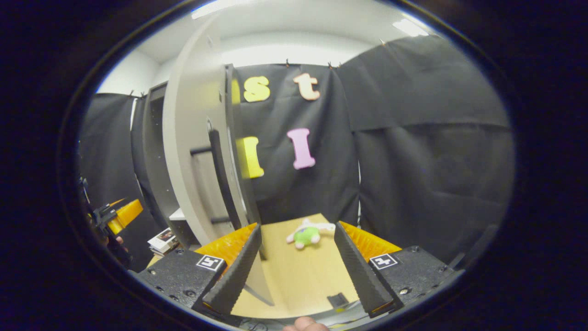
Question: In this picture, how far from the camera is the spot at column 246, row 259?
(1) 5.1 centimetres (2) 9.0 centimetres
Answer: 2

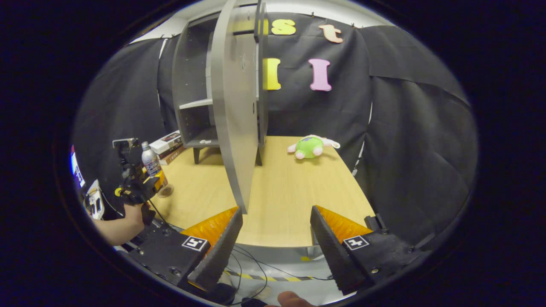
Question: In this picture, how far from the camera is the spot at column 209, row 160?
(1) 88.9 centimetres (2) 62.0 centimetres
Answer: 2

